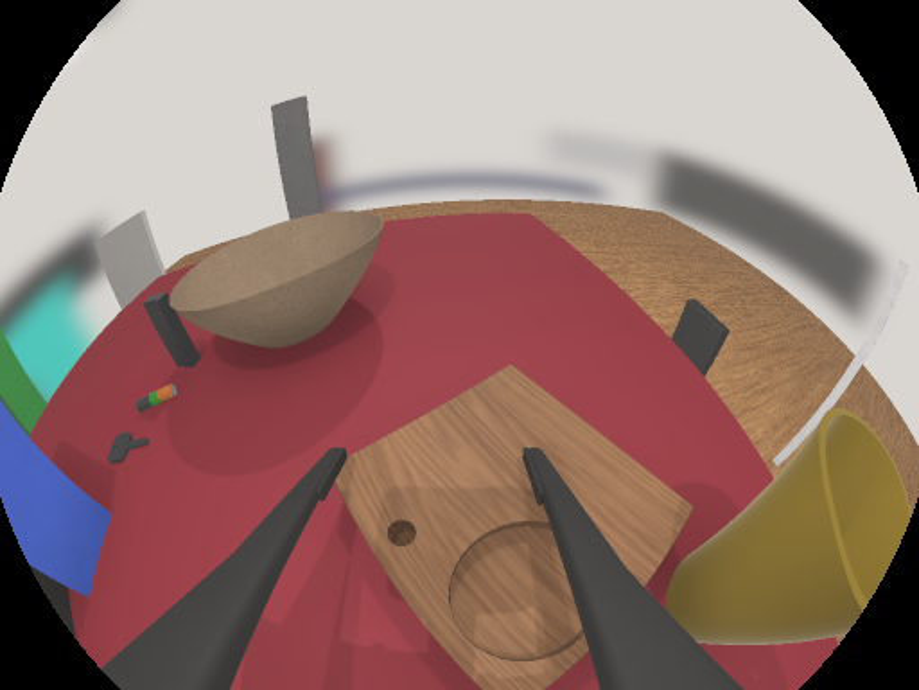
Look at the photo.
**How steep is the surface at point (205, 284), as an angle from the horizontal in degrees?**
59

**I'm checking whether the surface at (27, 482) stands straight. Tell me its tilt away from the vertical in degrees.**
0

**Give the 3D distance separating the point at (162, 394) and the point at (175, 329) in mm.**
52

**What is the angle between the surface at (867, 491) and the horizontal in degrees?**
83

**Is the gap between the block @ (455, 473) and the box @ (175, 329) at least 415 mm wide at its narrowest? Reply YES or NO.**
NO.

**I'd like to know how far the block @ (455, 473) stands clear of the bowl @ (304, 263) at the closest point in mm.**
91

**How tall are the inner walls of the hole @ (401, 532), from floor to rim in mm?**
15

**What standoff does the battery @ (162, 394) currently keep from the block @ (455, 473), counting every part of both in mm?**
174

